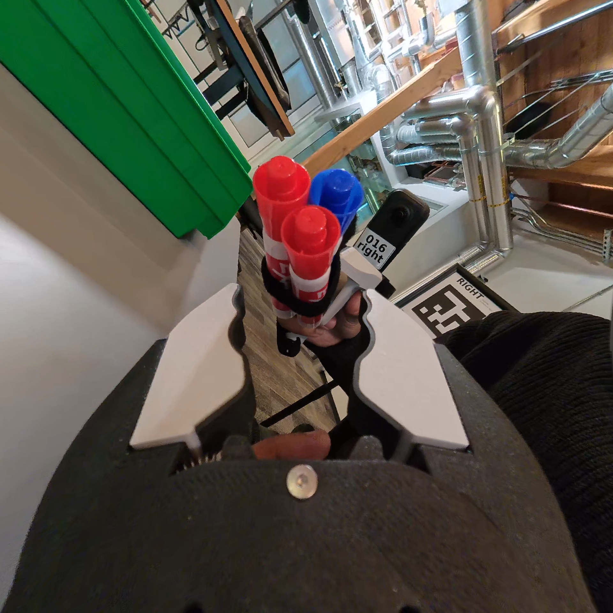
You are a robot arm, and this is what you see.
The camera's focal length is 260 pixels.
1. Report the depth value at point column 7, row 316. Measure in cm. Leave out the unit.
10.5
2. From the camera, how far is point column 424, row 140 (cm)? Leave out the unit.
301.6
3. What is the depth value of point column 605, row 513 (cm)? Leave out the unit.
17.2
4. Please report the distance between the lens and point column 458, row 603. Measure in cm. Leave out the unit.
3.7
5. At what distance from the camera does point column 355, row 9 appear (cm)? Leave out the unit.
329.6
